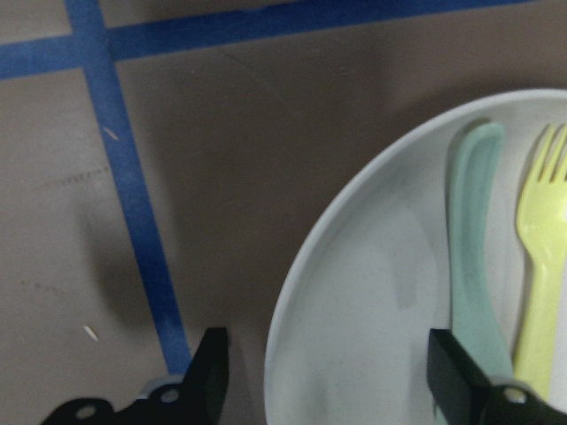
1. What distance separates the plate at pixel (354, 336) from the camera, in mm? Roughly is fine.
185 mm.
2. which is deeper point (183, 32) or the fork at pixel (541, 291)
The fork at pixel (541, 291).
3. Tell me how far into the scene point (12, 66) sits, measured from the camera. Measure in mm. Roughly is fine.
134 mm.
4. delta depth point (547, 81) vs point (169, 160), in mm? Roughly is fine.
26 mm.
5. Find the depth of point (177, 192). Measure in mm. Roughly is fine.
157 mm.
6. I'd like the distance from the camera to point (302, 299). Measure in mm. Roughly is fine.
172 mm.
